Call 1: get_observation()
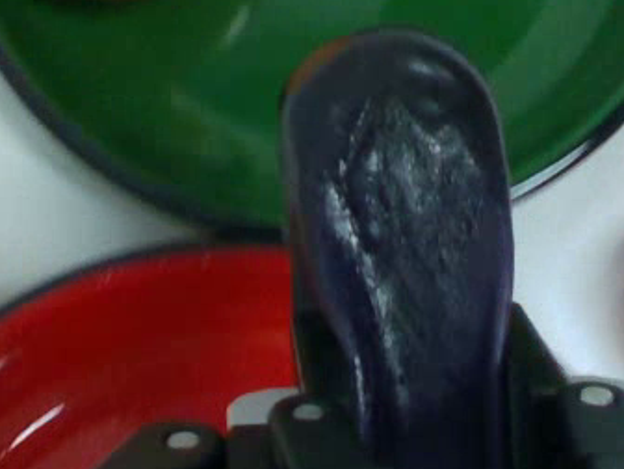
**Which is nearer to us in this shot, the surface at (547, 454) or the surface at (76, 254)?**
surface at (547, 454)

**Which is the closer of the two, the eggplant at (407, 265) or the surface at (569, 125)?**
eggplant at (407, 265)

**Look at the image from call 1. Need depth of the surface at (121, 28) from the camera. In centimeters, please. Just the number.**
32.4

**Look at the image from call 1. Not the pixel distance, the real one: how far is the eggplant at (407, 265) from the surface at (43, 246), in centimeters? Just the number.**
17.4

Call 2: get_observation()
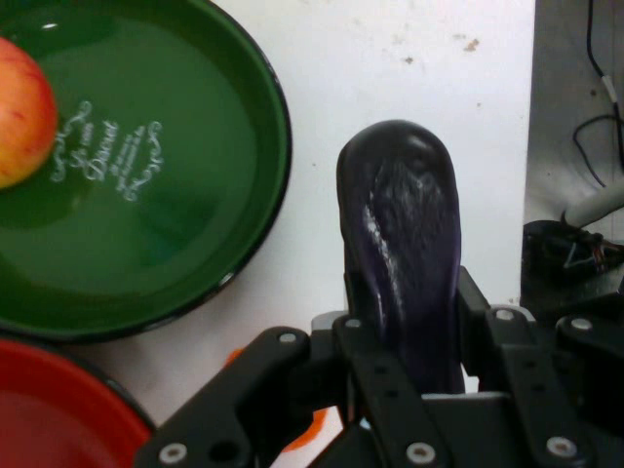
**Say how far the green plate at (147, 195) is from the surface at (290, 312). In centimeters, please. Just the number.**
10.9

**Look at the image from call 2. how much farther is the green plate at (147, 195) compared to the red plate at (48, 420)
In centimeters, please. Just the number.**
4.8

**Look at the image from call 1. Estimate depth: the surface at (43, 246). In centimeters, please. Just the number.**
32.1

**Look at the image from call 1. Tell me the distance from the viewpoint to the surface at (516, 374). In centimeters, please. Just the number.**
17.2

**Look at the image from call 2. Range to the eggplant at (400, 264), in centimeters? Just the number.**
17.1

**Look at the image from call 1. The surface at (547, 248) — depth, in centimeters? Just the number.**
33.2

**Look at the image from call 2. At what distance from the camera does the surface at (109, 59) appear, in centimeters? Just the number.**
36.6

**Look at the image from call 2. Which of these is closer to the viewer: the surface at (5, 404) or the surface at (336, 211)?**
surface at (5, 404)

